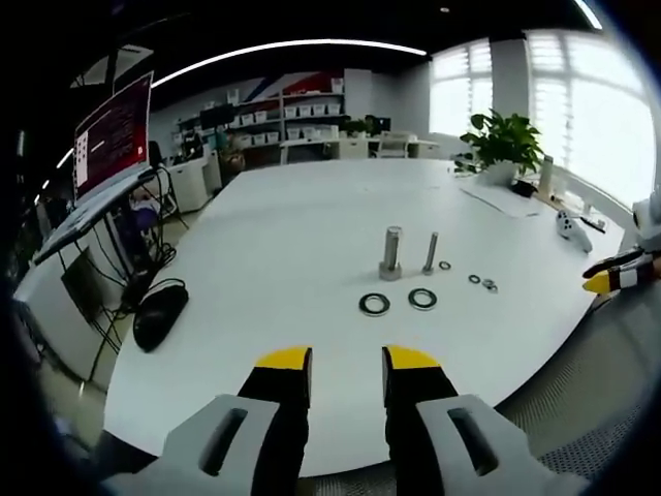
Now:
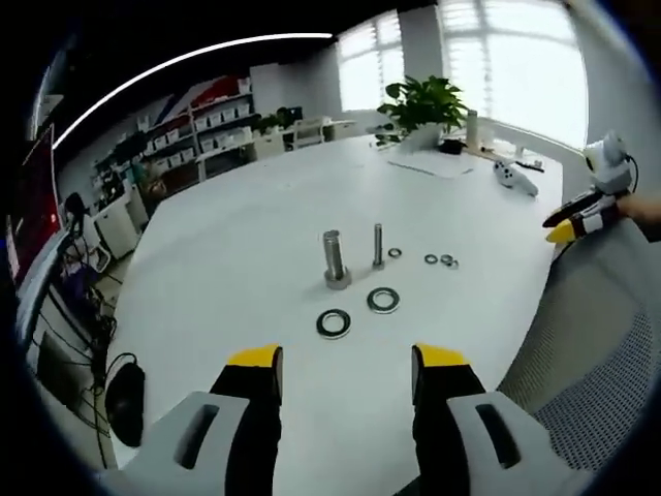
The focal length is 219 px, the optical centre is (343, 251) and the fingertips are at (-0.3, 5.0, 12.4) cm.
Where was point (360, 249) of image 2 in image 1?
[416, 254]
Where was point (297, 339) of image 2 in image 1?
[338, 311]
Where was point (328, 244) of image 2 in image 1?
[390, 237]
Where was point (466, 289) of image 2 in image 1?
[498, 313]
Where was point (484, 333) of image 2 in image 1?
[501, 355]
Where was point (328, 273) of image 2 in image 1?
[383, 263]
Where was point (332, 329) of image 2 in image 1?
[372, 308]
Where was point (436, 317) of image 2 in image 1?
[463, 327]
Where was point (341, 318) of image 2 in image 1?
[382, 302]
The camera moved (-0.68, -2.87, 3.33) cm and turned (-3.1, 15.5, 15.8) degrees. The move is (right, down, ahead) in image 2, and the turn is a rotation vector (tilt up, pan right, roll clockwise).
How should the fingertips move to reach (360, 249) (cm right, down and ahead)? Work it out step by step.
Match in image 1: (416, 254)
Lens distortion: small
Without the rotation = (416, 254) rotated by (3.1, -15.5, -15.8) degrees = (352, 231)
Parallax in y = 231 - 249 = -18 px
Pixels from centre = 231 - 251 = -20 px
Depth = (focal length * move down - pixels from centre * move ahead) / parallax = (219 * (-2.87) - (-20) * 3.33) / (-18) = (-628.53 - (-66.6)) / (-18) = -561.93 / (-18) = 31.2 cm
Right of the camera = (x - centre x) * depth / focal length = (360 - 343) * 31.2 / 219 = 2.4 cm
Down from the camera = (y - centre y) * depth / focal length = (249 - 251) * 31.2 / 219 = -0.3 cm
Offset = (right, down, depth) - fingertips = (2.4, -0.3, 31.2) - (-0.3, 5.0, 12.4) = (2.7, -5.3, 18.8) cm
Between the fingers? no
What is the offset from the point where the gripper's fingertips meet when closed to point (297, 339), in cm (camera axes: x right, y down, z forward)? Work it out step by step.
Match in image 1: (338, 311)
Lens distortion: too large to triangulate
Estimated depth ≈ 20.6 cm
Right of the camera ≈ -4.6 cm
Down from the camera ≈ 8.9 cm
Offset = (right, down, depth) - fingertips = (-4.6, 8.9, 20.6) - (-0.3, 5.0, 12.4) = (-4.3, 3.9, 8.2) cm
Between the fingers? no
